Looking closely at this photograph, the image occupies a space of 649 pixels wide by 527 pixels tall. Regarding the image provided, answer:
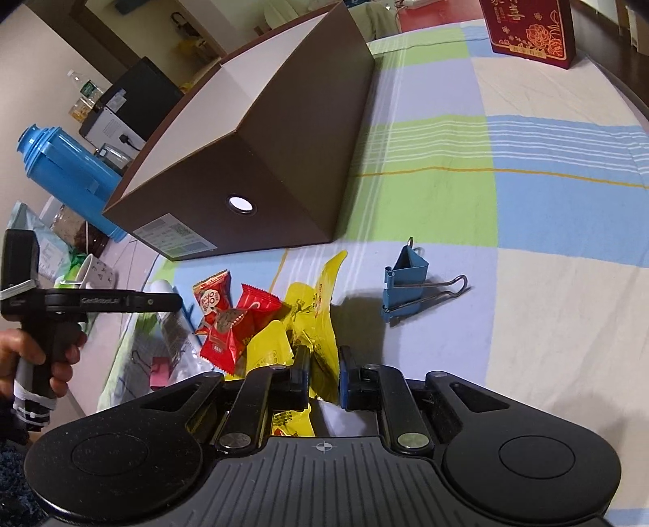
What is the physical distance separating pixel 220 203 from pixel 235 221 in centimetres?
2.4

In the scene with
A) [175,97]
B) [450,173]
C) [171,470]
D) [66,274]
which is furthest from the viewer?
[175,97]

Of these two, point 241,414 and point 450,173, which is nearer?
point 241,414

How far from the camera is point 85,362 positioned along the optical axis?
0.42m

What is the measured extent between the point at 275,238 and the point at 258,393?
0.19 metres

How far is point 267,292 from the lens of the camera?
23.1 cm

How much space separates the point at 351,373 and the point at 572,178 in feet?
0.70

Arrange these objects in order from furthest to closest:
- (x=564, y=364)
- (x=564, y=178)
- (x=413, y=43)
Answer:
(x=413, y=43), (x=564, y=178), (x=564, y=364)

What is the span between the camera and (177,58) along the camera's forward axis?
3224 millimetres

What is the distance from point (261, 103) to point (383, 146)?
0.14 m

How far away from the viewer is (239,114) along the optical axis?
460 millimetres

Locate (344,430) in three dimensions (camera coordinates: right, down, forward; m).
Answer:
(0.012, 0.090, 0.168)

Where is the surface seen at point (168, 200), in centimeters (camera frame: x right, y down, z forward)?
(-13.2, -6.8, 22.8)

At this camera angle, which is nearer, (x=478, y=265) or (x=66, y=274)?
(x=478, y=265)

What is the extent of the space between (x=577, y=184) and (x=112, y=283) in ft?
2.12

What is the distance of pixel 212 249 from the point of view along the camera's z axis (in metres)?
0.30

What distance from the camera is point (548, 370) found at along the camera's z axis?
0.413 feet

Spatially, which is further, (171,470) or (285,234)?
(285,234)

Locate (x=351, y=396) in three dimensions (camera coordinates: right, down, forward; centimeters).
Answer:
(0.9, 3.6, 9.1)

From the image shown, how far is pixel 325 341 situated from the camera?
134 mm

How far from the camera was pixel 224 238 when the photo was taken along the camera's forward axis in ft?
0.89

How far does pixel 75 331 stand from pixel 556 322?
1.191 feet

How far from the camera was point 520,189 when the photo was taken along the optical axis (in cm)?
17.8
